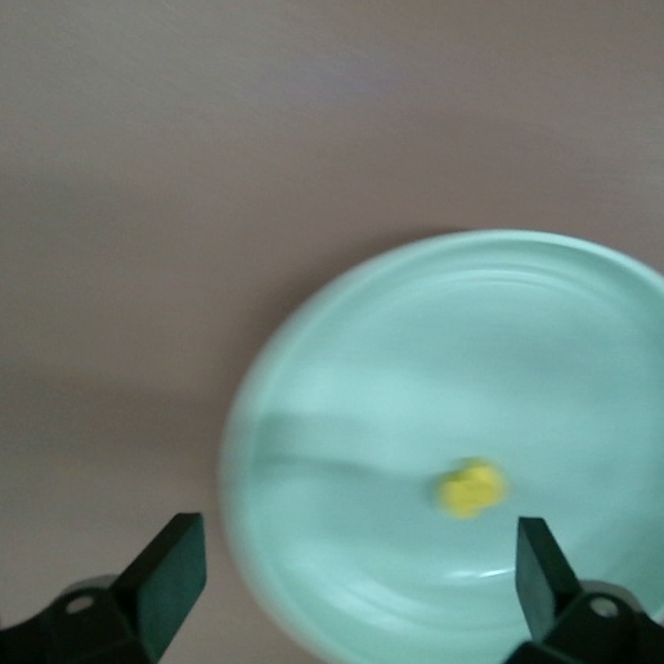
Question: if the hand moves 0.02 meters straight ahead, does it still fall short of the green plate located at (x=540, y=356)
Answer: yes

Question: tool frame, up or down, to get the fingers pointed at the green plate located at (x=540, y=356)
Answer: up

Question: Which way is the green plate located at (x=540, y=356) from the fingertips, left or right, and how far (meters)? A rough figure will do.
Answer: right 0.07 meters

